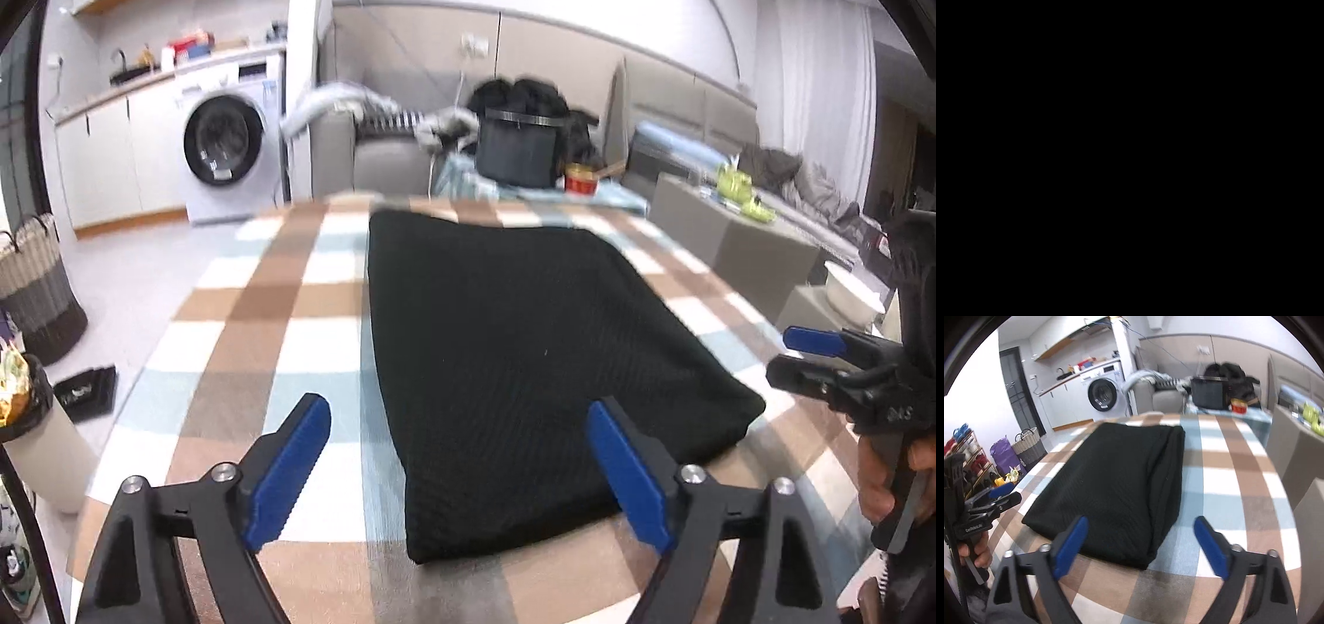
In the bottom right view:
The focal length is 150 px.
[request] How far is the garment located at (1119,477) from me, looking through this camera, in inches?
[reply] Approx. 10.8 inches.
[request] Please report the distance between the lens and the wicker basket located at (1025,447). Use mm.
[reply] Approx. 1231 millimeters.
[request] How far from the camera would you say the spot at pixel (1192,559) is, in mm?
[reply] Approx. 159 millimeters.
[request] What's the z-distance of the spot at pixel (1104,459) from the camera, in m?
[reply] Approx. 0.329 meters.
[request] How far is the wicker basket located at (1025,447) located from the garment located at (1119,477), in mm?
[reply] Approx. 1616 millimeters.
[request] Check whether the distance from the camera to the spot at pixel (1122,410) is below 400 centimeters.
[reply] Yep.
